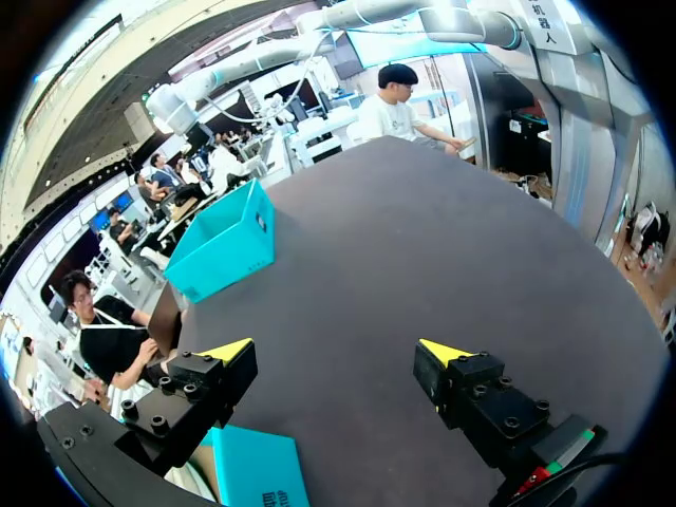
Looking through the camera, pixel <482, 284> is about 30 centimetres away.
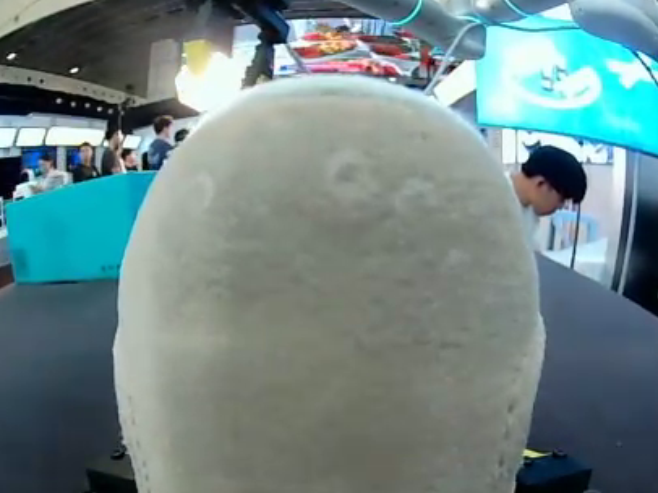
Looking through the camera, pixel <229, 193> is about 4 centimetres away.
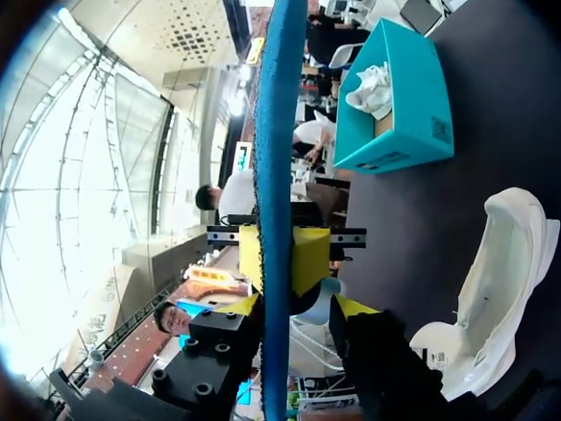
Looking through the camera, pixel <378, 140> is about 30 centimetres away.
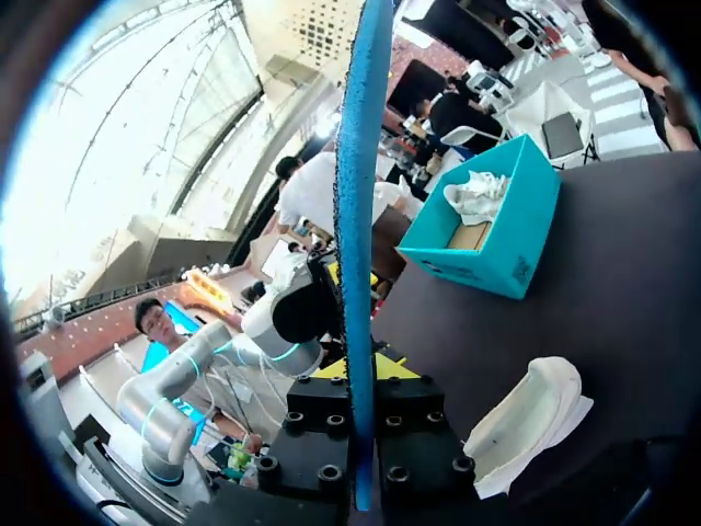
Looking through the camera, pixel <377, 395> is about 7 centimetres away.
